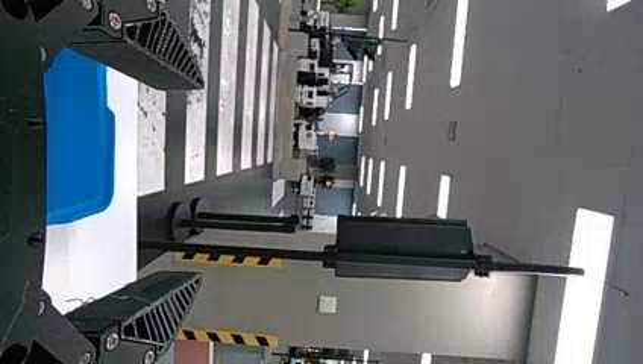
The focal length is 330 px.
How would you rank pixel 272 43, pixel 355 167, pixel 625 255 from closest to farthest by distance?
pixel 625 255 < pixel 272 43 < pixel 355 167

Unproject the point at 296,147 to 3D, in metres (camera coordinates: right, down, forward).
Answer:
(-0.743, -0.965, 9.622)

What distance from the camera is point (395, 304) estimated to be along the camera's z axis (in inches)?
96.96

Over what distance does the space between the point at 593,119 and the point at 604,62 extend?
33.7 centimetres

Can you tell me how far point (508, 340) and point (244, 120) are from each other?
3.62 metres

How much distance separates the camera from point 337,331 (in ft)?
8.16

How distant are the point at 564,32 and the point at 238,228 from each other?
278.0 centimetres

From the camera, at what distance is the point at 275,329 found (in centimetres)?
249.0

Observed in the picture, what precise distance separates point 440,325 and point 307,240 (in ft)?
4.08

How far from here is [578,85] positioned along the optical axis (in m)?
2.17

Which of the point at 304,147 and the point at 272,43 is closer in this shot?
the point at 272,43

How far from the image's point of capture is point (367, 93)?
10.42 metres

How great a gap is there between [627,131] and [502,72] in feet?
5.29

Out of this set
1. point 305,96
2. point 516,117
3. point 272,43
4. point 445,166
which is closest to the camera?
point 516,117

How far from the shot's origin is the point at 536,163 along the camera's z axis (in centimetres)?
256.6

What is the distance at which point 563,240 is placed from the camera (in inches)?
86.75

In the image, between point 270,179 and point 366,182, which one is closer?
point 270,179

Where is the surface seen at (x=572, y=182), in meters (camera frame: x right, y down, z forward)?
(1.665, 0.013, 2.161)

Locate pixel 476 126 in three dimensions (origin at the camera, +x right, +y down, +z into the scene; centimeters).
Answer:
(173.6, -60.8, 366.2)

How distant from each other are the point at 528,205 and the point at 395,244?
62.64 inches

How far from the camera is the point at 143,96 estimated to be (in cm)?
190.7

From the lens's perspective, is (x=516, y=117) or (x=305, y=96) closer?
(x=516, y=117)

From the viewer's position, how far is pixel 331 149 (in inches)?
449.57
